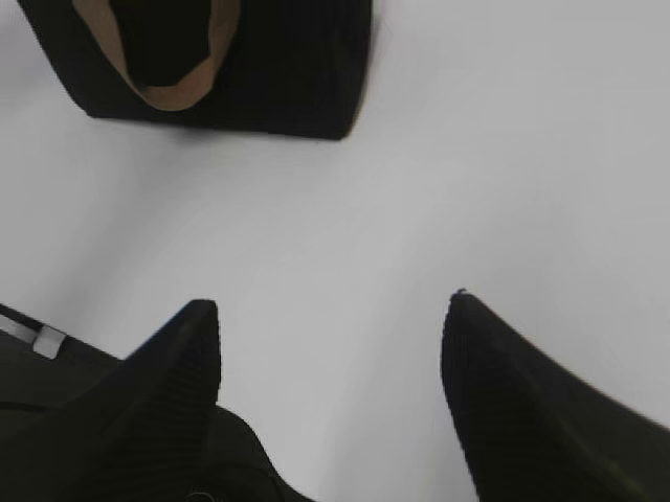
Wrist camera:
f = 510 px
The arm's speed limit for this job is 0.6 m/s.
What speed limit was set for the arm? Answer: 0.6 m/s
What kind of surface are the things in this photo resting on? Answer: They are on a smooth, flat white surface.
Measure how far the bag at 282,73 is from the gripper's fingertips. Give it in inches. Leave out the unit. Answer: 11.8
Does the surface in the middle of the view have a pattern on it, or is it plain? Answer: Plain, with no visible pattern
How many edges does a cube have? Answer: A cube has 12 edges.
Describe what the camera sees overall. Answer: A black bag-like item with a tan loop handle is partly in view at the upper left, resting on a mostly empty white surface. Two dark gripper fingers reach in from the bottom, and a dark object with a small grey piece is at the lower left.
